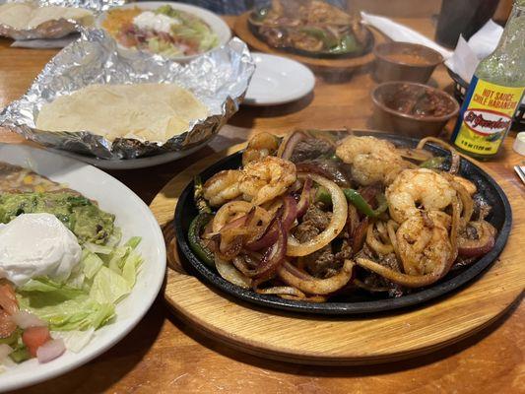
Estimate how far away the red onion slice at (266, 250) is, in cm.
25.9
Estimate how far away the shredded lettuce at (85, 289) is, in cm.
24.0
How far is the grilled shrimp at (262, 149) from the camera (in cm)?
33.5
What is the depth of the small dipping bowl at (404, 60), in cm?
52.7
